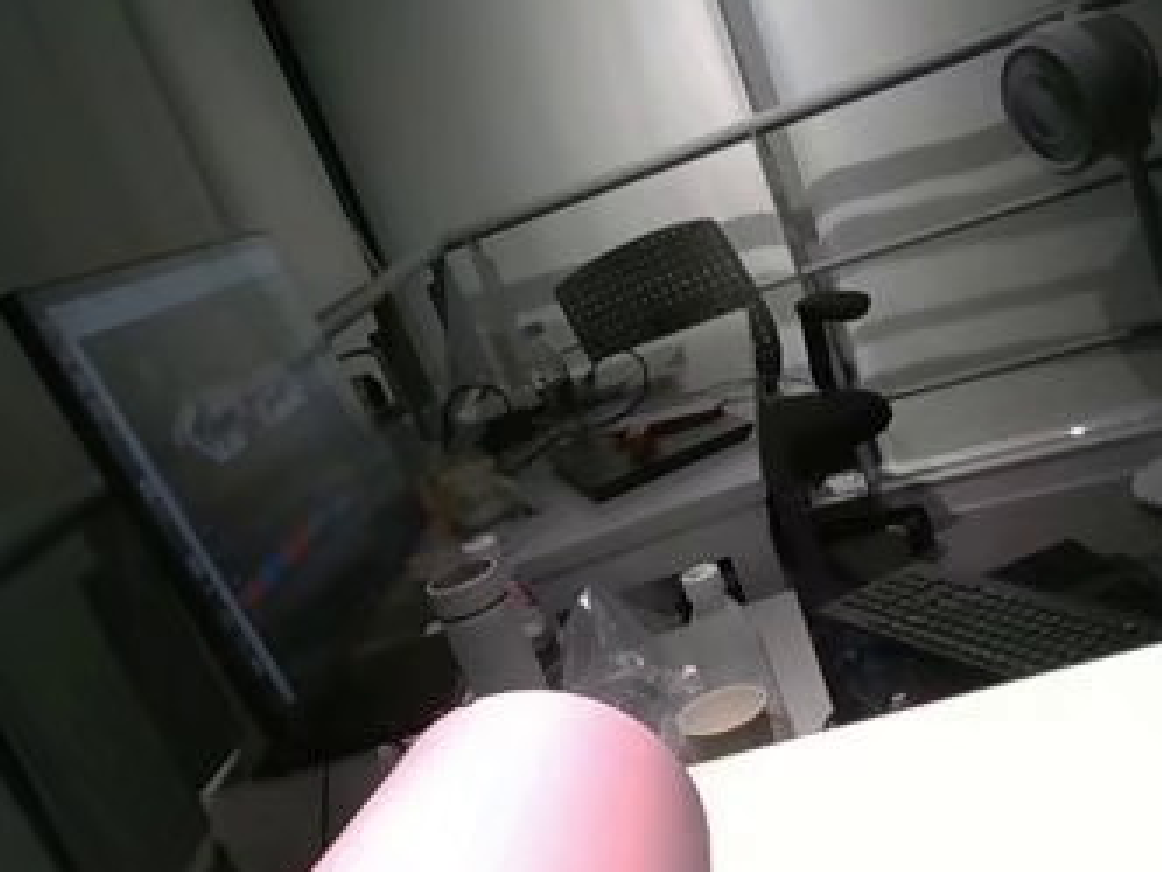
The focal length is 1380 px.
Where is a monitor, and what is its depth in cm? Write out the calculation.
Location: (190, 365)
Edges: (129, 266), (355, 637)
Size in pixels = √((355 − 129)² + (637 − 266)²) = 434 px
True size ≈ 35.9 cm
Depth = focal length × true size ÷ size in pixels = 1380 × 35.9 ÷ 434 = 114.2 cm
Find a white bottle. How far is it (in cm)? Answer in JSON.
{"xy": [726, 646], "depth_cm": 117.9}
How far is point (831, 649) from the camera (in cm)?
138.8
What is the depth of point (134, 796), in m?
1.53
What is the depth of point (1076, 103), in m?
2.56
